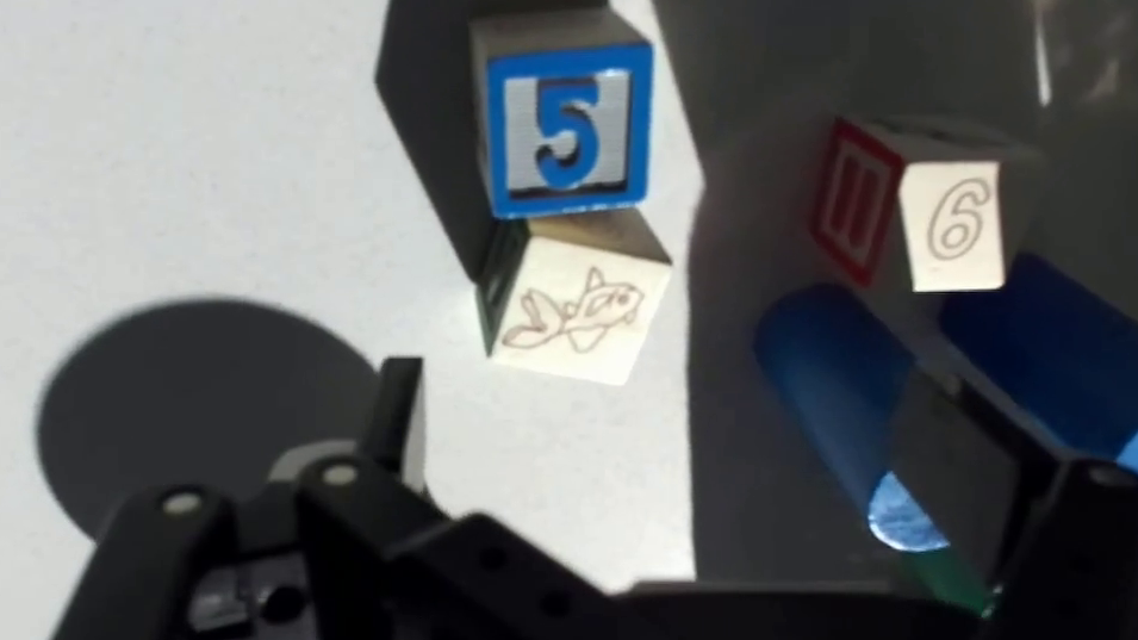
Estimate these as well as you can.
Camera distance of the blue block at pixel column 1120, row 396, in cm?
Roughly 17.3cm.
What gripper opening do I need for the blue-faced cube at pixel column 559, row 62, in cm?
Looks like 3.0cm.
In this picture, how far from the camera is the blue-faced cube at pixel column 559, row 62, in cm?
Close to 14.7cm.
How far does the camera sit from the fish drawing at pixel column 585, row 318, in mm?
Looks like 174mm.
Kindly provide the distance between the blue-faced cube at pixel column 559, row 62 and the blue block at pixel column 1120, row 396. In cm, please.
Roughly 12.9cm.
